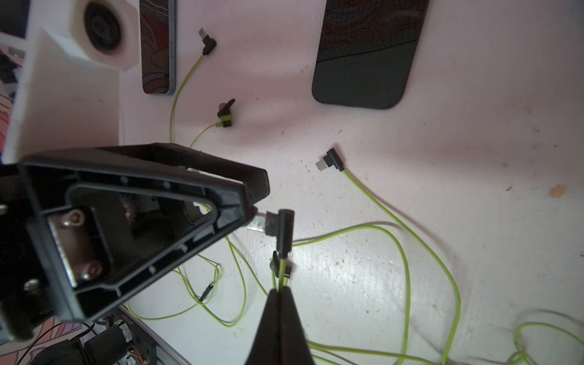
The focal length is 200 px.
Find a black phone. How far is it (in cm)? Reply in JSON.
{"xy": [370, 34], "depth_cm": 15.7}
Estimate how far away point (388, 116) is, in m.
0.160
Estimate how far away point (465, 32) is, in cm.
13.3
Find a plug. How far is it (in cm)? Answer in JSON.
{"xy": [331, 160], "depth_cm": 18.0}
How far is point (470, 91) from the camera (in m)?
0.135
